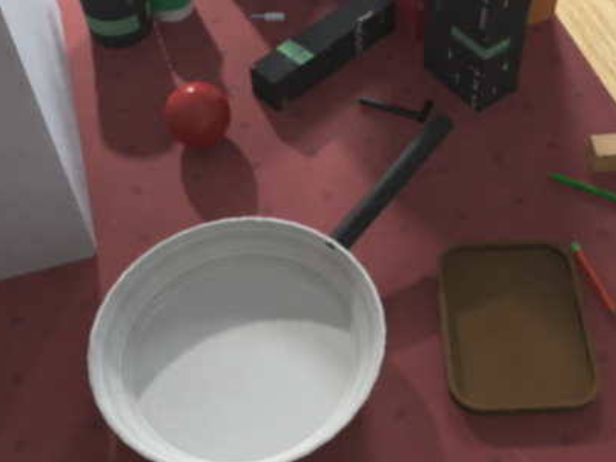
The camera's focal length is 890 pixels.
The box at (x=321, y=48) is how far from the camera?
Options: 238.0 cm | 95.3 cm | 150.6 cm
95.3 cm
Determine the distance from the box at (x=321, y=48) to the ball at (x=197, y=115).
Options: 9.9 cm | 6.0 cm | 16.5 cm | 27.4 cm
16.5 cm
Could you estimate how far the spot at (x=298, y=68) is from the camera?
Options: 356.1 cm | 93.8 cm | 182.8 cm
93.8 cm
Could you check which is nearer to the camera, the ball at (x=197, y=115) or the spot at (x=243, y=425)?
Options: the ball at (x=197, y=115) | the spot at (x=243, y=425)
the spot at (x=243, y=425)
What is the distance between the camera and the pencil at (x=602, y=194)?
Options: 23.4 cm | 12.3 cm | 44.8 cm | 85.7 cm
85.7 cm
